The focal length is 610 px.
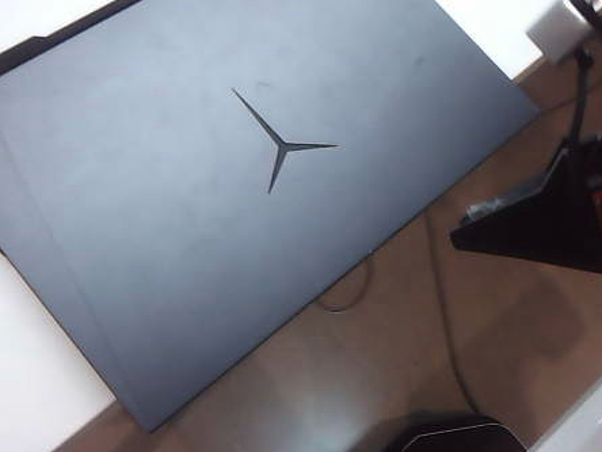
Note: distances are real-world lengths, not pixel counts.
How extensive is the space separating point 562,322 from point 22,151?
1107mm

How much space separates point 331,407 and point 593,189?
91.8cm

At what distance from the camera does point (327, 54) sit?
1.524 ft

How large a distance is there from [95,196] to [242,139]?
0.335ft

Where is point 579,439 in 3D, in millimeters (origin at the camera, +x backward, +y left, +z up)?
(-400, -188, -144)

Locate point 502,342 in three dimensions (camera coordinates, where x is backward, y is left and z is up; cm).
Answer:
(-120.1, -40.4, -23.4)

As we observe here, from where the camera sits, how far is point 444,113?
0.45 meters

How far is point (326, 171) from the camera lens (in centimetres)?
42.9

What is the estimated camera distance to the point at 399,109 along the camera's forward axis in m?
0.45

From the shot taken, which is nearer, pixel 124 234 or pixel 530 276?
pixel 124 234

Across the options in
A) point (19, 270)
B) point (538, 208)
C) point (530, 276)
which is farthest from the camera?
point (530, 276)

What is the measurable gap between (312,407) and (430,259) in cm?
38.4

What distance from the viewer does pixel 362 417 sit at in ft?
3.70

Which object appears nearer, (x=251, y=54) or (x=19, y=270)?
(x=19, y=270)

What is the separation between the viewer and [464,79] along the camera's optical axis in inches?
18.33

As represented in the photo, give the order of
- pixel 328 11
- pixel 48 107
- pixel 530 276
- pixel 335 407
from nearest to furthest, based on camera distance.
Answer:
pixel 48 107, pixel 328 11, pixel 335 407, pixel 530 276

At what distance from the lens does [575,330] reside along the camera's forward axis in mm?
1222

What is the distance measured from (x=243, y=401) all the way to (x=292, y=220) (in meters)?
0.79

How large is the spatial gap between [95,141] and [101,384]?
15.7 cm

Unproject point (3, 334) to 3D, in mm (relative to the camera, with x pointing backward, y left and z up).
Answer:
(-394, 180, -66)

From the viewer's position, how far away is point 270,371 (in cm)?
114.9

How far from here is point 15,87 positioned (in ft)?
1.43

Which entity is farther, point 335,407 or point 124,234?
point 335,407
